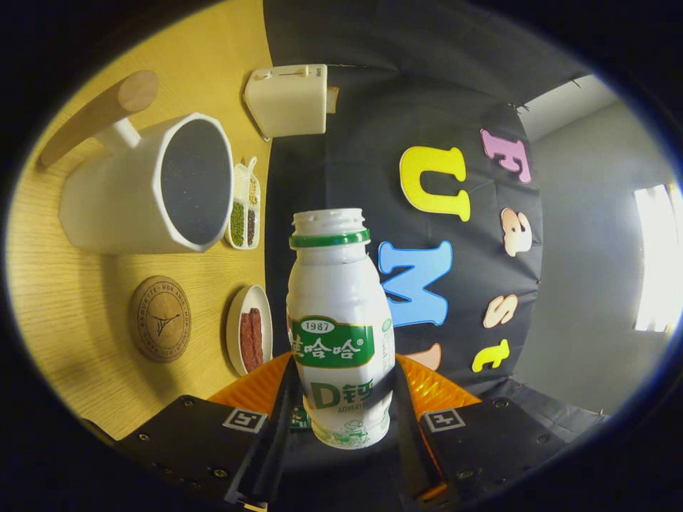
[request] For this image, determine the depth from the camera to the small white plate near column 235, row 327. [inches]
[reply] 11.4 inches
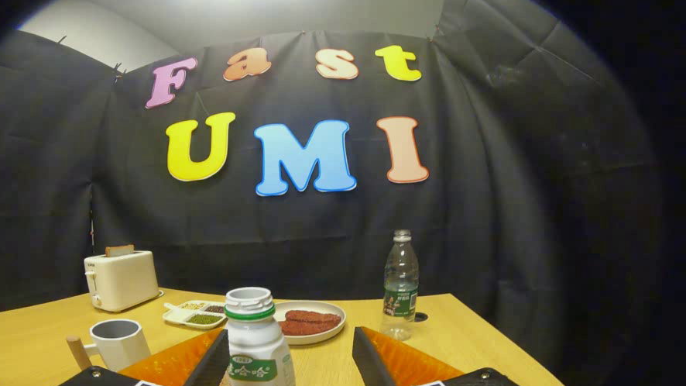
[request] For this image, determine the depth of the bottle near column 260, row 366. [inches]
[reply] 5.0 inches
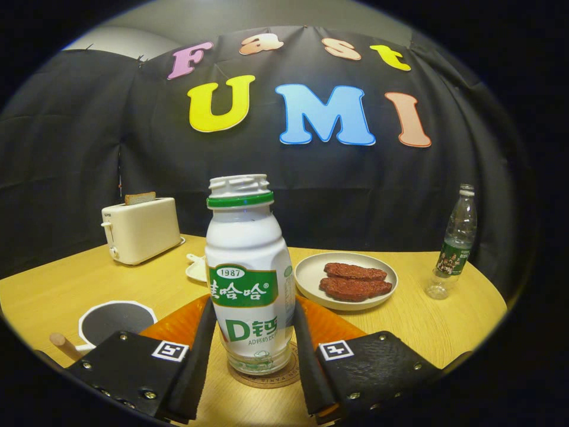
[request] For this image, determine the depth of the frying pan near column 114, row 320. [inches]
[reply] 3.5 inches
